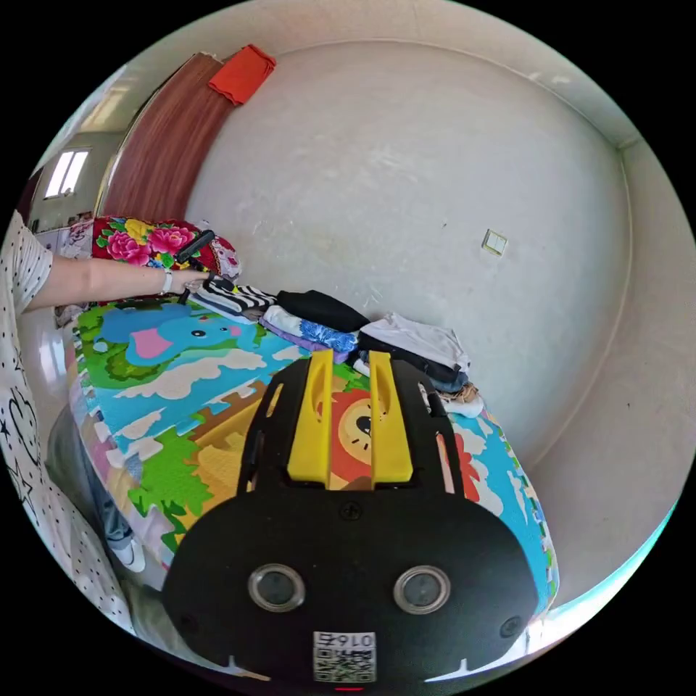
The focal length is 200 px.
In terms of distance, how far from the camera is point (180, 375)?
1.238 ft

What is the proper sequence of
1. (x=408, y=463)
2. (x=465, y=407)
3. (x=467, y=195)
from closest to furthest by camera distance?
(x=408, y=463), (x=465, y=407), (x=467, y=195)

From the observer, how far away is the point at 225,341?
59.8 cm

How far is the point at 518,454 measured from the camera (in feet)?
3.456

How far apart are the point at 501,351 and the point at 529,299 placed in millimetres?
331

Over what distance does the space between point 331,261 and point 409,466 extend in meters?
1.121

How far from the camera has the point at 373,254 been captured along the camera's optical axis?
974mm

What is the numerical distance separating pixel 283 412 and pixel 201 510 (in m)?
0.268

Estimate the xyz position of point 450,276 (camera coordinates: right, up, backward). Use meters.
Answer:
(0.500, 0.382, -0.907)

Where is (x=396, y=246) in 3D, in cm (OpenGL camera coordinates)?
(23.4, 53.9, -93.2)

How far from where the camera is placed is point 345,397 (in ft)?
1.831

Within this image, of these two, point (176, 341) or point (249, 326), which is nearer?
point (176, 341)

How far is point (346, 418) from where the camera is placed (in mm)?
472

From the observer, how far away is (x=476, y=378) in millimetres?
1011

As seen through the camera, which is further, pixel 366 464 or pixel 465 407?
pixel 465 407

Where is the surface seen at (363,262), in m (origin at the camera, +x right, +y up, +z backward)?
(0.067, 0.469, -1.000)

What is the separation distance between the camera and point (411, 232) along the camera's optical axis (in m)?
0.892

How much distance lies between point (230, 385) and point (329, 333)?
386 mm

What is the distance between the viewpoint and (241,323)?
0.776m

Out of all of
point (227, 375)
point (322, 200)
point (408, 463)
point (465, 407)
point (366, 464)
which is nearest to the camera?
point (408, 463)

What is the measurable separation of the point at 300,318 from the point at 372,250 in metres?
0.541

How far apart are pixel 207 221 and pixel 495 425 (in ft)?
7.092

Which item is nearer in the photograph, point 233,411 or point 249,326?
point 233,411
